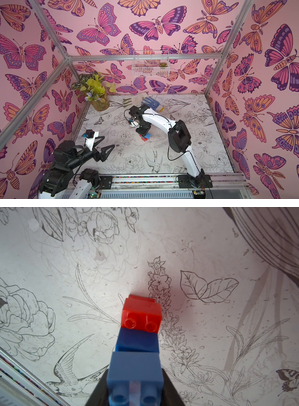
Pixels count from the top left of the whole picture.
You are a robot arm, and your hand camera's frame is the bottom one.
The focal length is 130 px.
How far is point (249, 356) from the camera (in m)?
0.190
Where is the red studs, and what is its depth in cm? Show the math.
Position in the image: (141, 315)
Edge pixels: (122, 310), (161, 317)
Apparent size = √((161 − 122)² + (317 − 310)²) = 40 px
Actual size ≈ 3.2 cm
Distance = focal length × actual size / apparent size = 130 × 3.2 / 40 = 10.4 cm
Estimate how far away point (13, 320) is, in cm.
18.7
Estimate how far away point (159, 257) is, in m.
0.139
